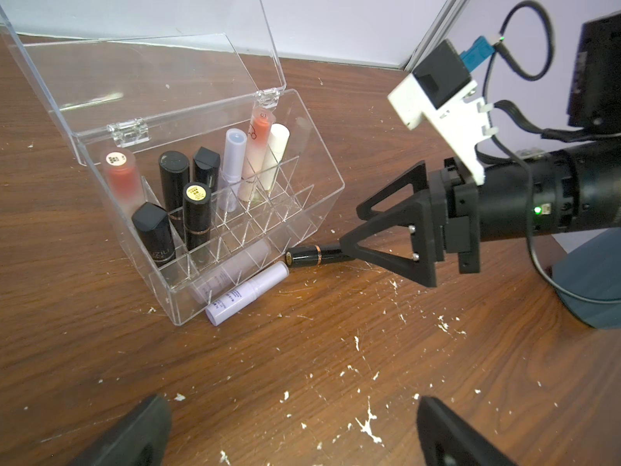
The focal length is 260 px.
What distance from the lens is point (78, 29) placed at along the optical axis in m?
0.343

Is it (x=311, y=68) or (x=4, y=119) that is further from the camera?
(x=311, y=68)

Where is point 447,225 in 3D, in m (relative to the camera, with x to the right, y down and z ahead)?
(0.096, -0.004, 0.196)

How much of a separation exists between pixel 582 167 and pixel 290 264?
21.9cm

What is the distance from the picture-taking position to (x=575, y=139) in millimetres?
186

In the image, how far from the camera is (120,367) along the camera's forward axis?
0.560 ft

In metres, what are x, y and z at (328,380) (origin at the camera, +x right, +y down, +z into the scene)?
(0.015, 0.122, 0.225)

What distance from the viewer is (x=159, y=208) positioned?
16.1 centimetres

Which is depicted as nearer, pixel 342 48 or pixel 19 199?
pixel 19 199

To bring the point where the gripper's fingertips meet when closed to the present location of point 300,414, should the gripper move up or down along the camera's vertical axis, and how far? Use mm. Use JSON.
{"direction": "down", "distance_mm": 79}

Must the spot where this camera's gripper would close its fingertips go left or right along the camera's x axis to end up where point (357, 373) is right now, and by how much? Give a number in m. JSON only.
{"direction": "right", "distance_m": 0.050}

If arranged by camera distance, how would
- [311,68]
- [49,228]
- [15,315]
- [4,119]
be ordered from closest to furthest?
[15,315] < [49,228] < [4,119] < [311,68]

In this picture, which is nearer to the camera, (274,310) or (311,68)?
(274,310)

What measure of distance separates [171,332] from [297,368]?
0.109m

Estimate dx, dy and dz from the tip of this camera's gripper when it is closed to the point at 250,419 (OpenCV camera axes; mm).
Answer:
(-38, 75, 95)

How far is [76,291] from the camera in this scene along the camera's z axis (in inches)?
7.27

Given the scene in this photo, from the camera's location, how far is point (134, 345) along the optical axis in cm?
18.1

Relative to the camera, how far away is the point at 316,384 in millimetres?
219

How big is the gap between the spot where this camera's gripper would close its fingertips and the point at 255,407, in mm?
127

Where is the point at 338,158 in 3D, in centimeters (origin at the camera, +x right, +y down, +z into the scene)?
(3.9, -10.1, 40.2)

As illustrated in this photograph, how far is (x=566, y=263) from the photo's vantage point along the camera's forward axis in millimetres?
428

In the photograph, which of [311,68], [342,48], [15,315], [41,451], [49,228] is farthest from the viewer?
[342,48]

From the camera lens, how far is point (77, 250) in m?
0.200

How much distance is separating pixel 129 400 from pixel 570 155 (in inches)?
13.26

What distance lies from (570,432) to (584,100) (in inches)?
13.23

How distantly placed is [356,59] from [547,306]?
0.563 m

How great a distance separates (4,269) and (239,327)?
0.179 m
